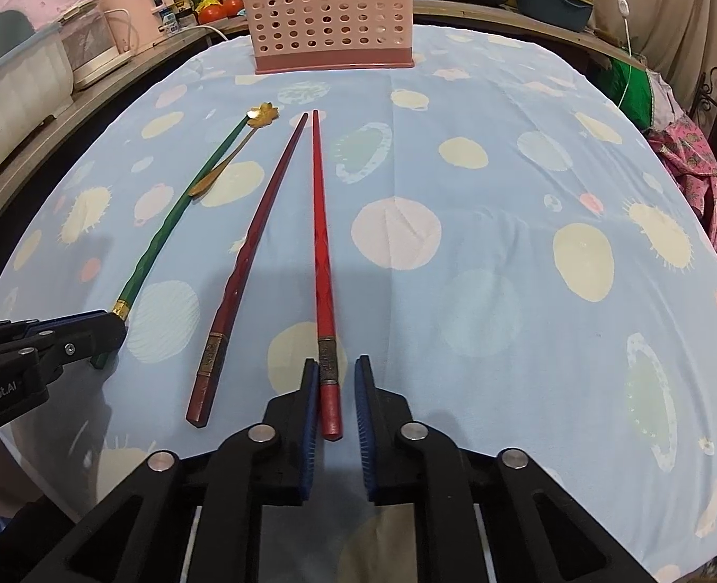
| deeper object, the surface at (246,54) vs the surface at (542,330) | the surface at (246,54) |
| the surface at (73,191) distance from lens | 23.1 centimeters |
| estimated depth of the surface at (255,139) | 22.7 centimeters |
